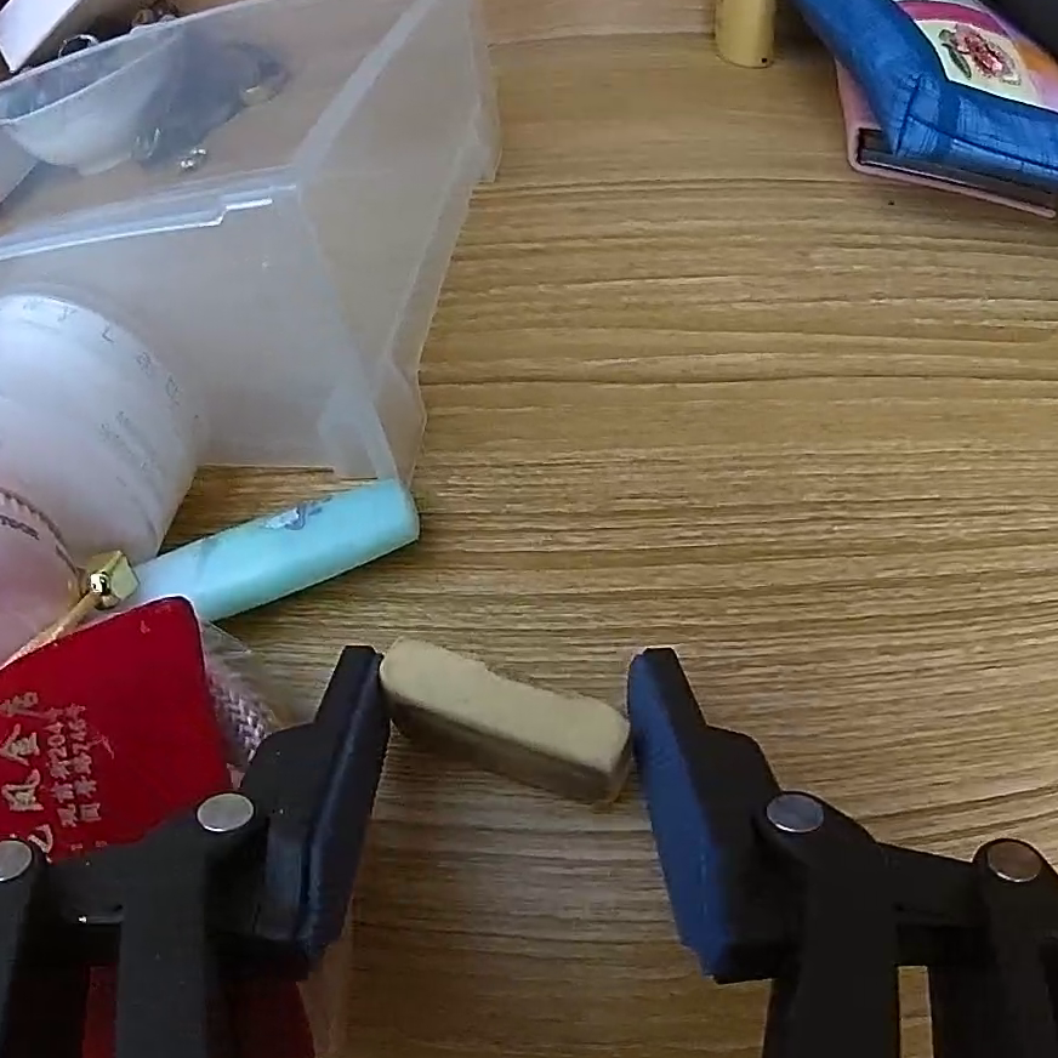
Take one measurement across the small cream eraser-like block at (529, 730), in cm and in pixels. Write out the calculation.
Actual size ≈ 3.9 cm
Edges: (381, 679), (629, 765)
Apparent size = √((629 - 381)² + (765 - 679)²) = 262 px
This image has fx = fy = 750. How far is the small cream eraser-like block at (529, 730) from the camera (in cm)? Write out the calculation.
Distance = focal length · actual size / apparent size = 750 · 3.9 / 262 = 11.2 cm
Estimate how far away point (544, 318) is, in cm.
19.7
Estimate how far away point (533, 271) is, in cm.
21.1
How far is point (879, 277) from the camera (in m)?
0.19
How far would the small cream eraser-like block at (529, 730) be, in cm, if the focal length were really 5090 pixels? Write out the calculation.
Distance = focal length · actual size / apparent size = 5090 · 3.9 / 262 = 75.8 cm
